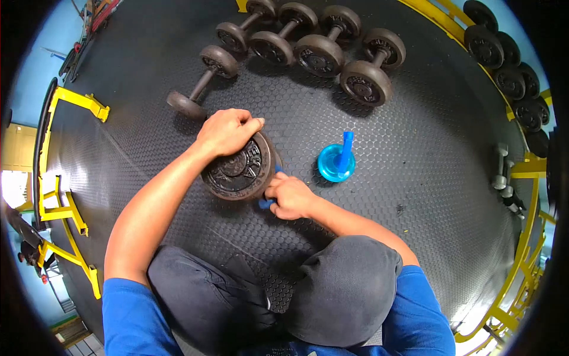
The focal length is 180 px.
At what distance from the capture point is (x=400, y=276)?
0.693 feet

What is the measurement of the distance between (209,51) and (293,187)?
0.45m

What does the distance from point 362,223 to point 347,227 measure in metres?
0.04

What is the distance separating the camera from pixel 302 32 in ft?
1.61

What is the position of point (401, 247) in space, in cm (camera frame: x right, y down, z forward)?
(22.5, 14.2, 27.5)

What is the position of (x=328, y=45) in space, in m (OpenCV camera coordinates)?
(0.114, -0.322, 0.371)

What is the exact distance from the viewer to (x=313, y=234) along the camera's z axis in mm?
496

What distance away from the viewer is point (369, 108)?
0.50 metres

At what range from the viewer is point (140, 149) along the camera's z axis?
1.913 ft

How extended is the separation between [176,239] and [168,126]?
1.355 feet

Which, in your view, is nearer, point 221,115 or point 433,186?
point 221,115

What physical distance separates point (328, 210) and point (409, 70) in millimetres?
616

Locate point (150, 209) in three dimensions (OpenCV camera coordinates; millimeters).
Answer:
(-164, 45, 179)

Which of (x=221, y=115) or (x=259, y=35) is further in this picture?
(x=259, y=35)

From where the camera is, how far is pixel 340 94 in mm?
513

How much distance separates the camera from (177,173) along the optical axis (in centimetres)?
22.1

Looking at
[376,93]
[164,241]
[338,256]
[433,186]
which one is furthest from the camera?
[164,241]

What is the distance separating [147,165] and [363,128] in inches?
30.90

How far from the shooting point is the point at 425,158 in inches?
18.45

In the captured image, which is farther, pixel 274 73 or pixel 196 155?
pixel 274 73

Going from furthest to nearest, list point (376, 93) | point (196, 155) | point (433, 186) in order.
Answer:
point (433, 186)
point (376, 93)
point (196, 155)

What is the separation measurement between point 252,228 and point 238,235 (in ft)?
0.17

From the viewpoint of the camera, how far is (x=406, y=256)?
258mm
